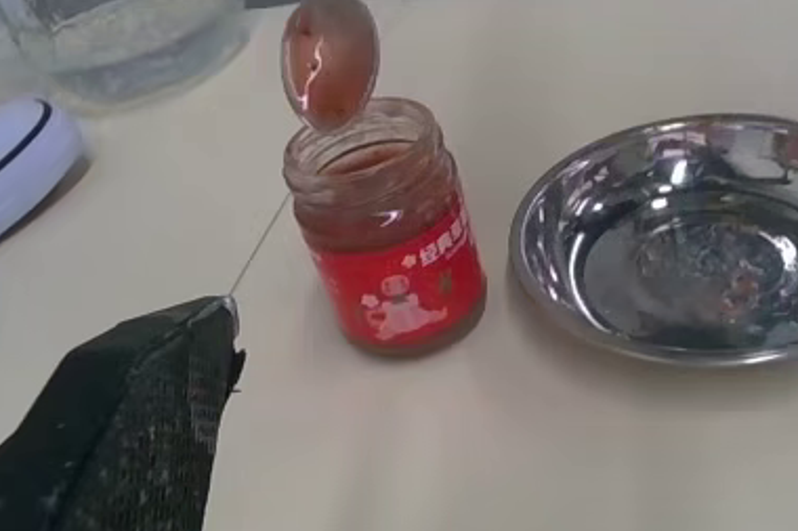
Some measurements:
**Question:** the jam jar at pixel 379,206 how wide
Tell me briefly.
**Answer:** 2.2 in wide.

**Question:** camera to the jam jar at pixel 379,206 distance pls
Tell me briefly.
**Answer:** 10.5 in, roughly.

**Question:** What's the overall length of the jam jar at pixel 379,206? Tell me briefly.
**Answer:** About 3.4 in, I think.

